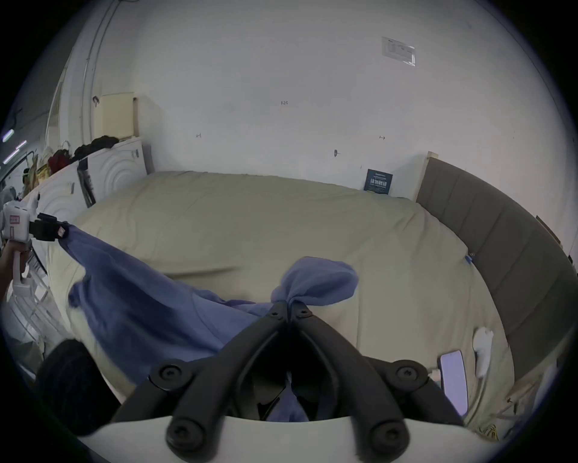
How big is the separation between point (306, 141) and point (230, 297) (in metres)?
0.970

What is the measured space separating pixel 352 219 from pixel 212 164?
1075mm

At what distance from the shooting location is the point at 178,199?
2.215ft

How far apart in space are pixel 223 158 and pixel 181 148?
1.402 feet

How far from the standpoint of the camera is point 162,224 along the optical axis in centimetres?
50.3

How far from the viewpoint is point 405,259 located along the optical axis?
16.89 inches

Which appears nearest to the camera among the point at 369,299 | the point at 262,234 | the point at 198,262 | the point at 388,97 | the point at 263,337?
the point at 263,337

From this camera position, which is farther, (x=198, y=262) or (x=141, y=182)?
(x=141, y=182)

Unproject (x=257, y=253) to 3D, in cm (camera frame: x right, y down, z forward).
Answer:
(-8.0, 5.6, 43.2)

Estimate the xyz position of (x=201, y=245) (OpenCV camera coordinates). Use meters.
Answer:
(-0.246, 0.038, 0.437)

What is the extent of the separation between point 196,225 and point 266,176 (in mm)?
639

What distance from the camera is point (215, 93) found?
33.27 inches

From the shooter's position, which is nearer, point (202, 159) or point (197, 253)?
point (197, 253)

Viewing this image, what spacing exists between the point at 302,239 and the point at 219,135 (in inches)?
39.98

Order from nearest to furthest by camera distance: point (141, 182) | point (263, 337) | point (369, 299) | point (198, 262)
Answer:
point (263, 337), point (369, 299), point (198, 262), point (141, 182)

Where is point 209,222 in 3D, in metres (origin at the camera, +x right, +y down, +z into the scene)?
(-0.269, -0.033, 0.539)

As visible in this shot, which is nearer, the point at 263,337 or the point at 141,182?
the point at 263,337

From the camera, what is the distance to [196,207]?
0.618 m

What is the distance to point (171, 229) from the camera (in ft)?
1.586

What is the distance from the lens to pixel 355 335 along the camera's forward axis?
265 millimetres

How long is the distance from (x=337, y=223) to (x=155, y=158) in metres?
1.685

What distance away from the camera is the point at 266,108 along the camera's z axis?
878 millimetres

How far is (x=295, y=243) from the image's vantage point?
1.560 ft
